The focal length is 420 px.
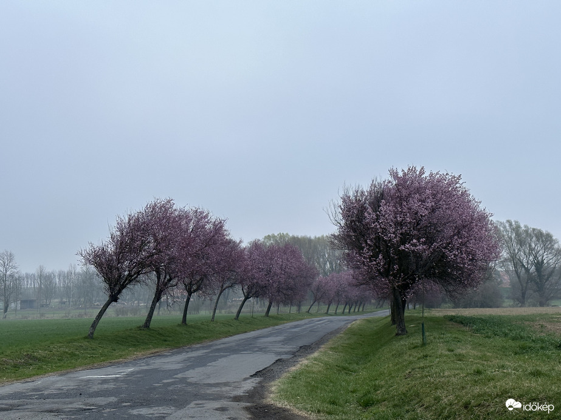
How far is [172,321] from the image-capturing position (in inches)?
2448

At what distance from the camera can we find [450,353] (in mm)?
14930

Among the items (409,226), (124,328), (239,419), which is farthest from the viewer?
(124,328)

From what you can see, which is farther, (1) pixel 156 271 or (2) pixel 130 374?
(1) pixel 156 271

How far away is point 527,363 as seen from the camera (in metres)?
11.9

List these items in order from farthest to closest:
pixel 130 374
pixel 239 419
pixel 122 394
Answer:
1. pixel 130 374
2. pixel 122 394
3. pixel 239 419

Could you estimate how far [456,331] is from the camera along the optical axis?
23.2 m

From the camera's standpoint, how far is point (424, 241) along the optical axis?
1052 inches

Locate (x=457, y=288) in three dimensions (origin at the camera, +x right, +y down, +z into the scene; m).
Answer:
(13.26, 5.88, 31.64)

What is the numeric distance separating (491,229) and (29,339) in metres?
36.1

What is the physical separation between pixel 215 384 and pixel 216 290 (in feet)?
123

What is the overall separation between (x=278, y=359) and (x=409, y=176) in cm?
1584

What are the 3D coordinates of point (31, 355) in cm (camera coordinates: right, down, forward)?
(-1242, 728, 2111)

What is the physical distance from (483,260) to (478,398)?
22173mm

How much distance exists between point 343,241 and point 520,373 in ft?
70.3

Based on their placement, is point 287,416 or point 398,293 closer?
point 287,416

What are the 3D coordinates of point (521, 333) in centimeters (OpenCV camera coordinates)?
(1170, 600, 2055)

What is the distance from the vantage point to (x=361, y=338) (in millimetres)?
33938

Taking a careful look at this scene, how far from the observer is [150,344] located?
29062 mm

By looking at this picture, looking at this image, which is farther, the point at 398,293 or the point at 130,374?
the point at 398,293

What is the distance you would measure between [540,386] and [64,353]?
885 inches

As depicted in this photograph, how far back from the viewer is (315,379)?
50.9ft

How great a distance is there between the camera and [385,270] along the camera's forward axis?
93.5 feet
